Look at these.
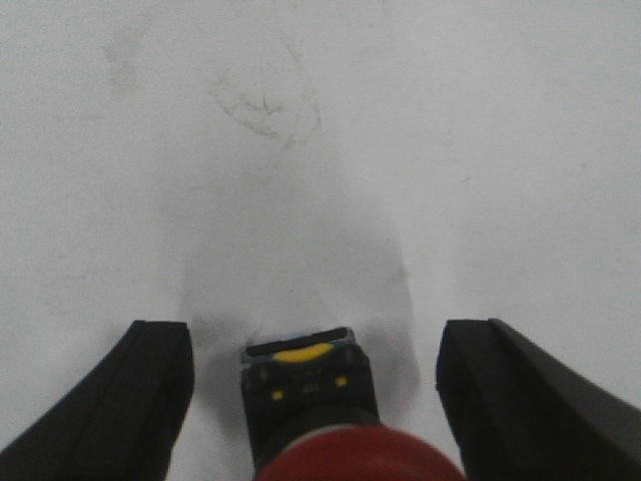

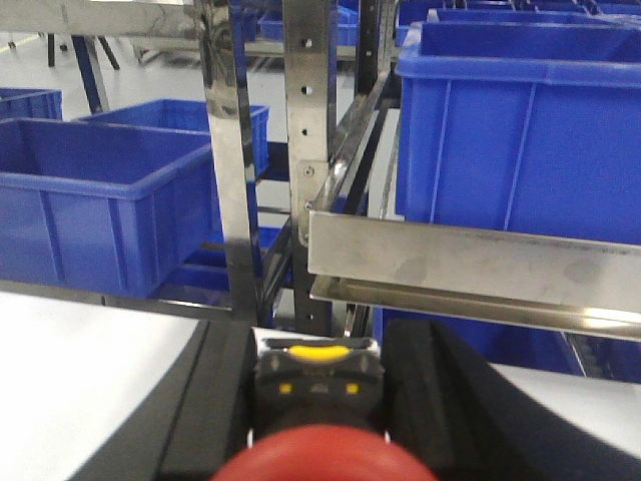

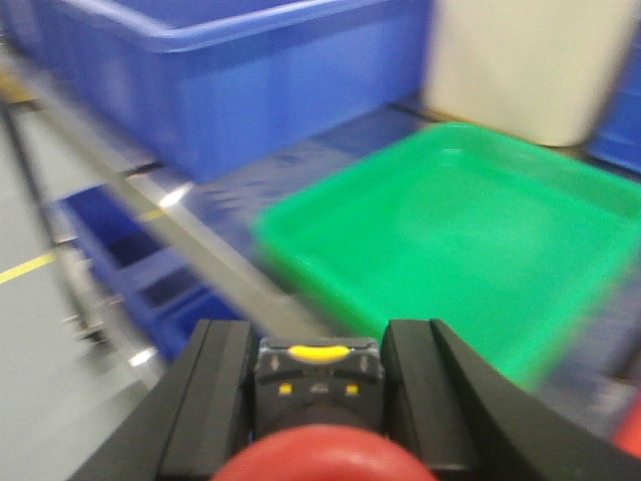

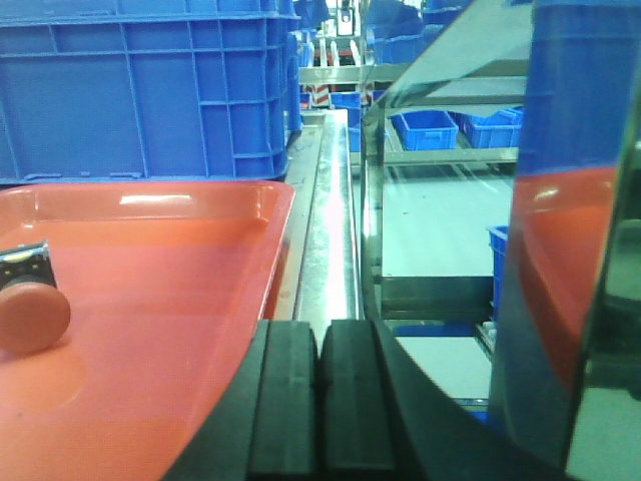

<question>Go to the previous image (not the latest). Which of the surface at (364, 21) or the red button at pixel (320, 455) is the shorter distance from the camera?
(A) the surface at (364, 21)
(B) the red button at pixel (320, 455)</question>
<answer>B</answer>
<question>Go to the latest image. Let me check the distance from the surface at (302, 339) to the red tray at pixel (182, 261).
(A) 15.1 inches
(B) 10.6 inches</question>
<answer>B</answer>
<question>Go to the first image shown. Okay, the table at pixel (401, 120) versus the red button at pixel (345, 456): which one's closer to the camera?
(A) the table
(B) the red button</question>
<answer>B</answer>
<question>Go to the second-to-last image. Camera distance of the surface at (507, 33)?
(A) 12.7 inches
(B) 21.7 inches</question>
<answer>B</answer>
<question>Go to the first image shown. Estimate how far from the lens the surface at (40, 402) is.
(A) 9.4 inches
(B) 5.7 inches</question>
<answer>B</answer>
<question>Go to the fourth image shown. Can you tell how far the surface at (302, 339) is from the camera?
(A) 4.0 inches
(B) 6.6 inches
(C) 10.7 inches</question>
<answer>A</answer>
